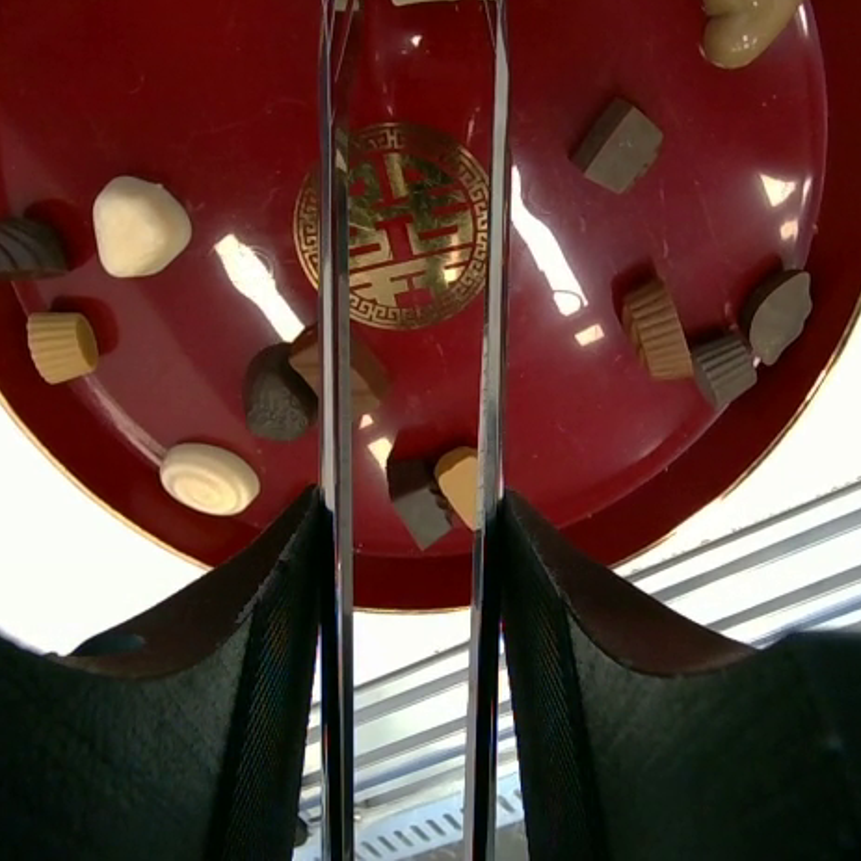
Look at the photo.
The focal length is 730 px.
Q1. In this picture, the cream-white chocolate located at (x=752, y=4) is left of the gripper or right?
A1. Right

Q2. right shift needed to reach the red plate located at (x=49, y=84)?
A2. No

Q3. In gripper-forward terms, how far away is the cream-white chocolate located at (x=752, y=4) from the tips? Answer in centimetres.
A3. Roughly 13.8 centimetres

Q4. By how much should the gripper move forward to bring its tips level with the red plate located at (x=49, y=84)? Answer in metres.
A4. Roughly 0.148 metres

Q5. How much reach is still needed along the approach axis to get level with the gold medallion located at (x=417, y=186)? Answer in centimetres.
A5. Roughly 13.1 centimetres

